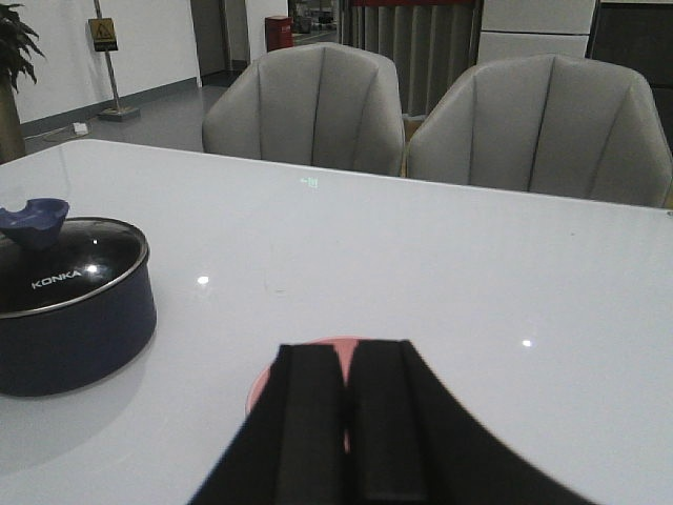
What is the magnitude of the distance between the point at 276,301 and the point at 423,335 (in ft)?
0.54

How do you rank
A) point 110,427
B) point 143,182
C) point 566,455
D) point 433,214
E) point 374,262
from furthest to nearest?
point 143,182 > point 433,214 > point 374,262 > point 110,427 > point 566,455

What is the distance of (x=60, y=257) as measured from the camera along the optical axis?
1.473ft

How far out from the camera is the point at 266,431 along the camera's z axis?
8.6 centimetres

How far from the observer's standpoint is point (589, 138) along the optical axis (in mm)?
1009

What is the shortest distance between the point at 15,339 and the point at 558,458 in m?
0.42

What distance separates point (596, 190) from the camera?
100.2 cm

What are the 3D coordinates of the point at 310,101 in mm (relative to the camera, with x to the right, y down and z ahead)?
(-55, -333, 1242)

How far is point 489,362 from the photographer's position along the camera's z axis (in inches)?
18.72

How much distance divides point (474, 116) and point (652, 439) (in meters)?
0.81

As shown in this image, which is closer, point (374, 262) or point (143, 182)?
point (374, 262)

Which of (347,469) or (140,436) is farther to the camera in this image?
(140,436)

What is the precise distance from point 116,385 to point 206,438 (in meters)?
0.11

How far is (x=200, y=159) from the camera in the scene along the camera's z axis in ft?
3.27

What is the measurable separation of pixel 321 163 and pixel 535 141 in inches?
19.13

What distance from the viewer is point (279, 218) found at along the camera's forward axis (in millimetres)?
759

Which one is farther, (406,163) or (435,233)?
(406,163)

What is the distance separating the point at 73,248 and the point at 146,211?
1.077ft

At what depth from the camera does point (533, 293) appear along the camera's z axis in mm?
576

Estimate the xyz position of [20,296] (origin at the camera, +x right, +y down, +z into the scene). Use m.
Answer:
(-0.247, 0.044, 0.412)

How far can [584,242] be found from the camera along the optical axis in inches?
26.76

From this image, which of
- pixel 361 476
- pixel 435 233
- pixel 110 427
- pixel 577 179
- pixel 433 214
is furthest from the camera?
pixel 577 179

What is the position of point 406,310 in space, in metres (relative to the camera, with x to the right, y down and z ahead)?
(0.077, 0.075, 0.549)
